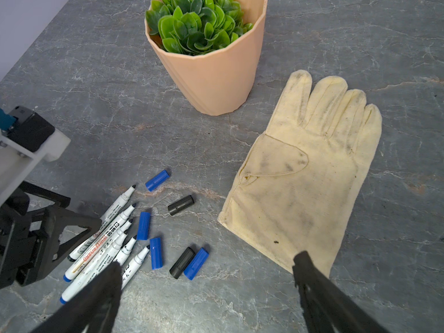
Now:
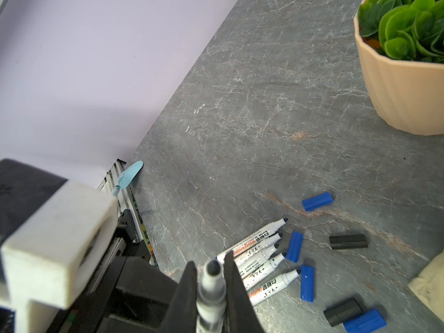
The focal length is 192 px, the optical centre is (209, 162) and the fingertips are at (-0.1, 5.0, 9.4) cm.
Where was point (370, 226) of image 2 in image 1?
[195, 187]
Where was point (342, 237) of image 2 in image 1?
[176, 203]
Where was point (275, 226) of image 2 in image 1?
[125, 214]
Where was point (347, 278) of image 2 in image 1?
[185, 234]
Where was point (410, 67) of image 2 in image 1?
[176, 57]
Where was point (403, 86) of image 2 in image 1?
[182, 74]
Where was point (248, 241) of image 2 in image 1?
[100, 239]
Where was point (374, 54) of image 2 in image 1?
[156, 47]
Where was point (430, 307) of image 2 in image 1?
[229, 228]
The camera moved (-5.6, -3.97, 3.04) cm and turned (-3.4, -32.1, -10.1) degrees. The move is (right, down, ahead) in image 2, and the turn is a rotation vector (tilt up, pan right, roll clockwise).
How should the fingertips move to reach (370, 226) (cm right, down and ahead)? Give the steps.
Same point in image 1: (195, 187)
Lens distortion: small
Corrected for the turn = (195, 187) rotated by (3.4, 32.1, 10.1) degrees = (306, 185)
Disparity in x = 306 - 370 = -64 px
Pixels from centre = 306 - 209 = 97 px
Depth = (focal length * move right - pixels from centre * move ahead) / disparity = (192 * (-5.6) - 97 * 3.04) / (-64) = (-1075.2 - 294.88) / (-64) = -1370.08 / (-64) = 21.4 cm
Right of the camera ≈ 17.9 cm
Down from the camera ≈ 6.6 cm
Offset = (right, down, depth) - fingertips = (17.9, 6.6, 21.4) - (-0.1, 5.0, 9.4) = (18.0, 1.6, 12.0) cm
If I closed now, would that point be between the fingertips? no
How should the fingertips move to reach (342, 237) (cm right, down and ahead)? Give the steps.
Same point in image 1: (176, 203)
Lens distortion: small
Corrected for the turn = (176, 203) rotated by (3.4, 32.1, 10.1) degrees = (281, 196)
Disparity in x = 281 - 342 = -61 px
Pixels from centre = 281 - 209 = 72 px
Depth = (focal length * move right - pixels from centre * move ahead) / disparity = (192 * (-5.6) - 72 * 3.04) / (-61) = (-1075.2 - 218.88) / (-61) = -1294.08 / (-61) = 21.2 cm
Right of the camera ≈ 14.6 cm
Down from the camera ≈ 7.8 cm
Offset = (right, down, depth) - fingertips = (14.6, 7.8, 21.2) - (-0.1, 5.0, 9.4) = (14.7, 2.8, 11.8) cm
If I closed now, would that point be between the fingertips? no
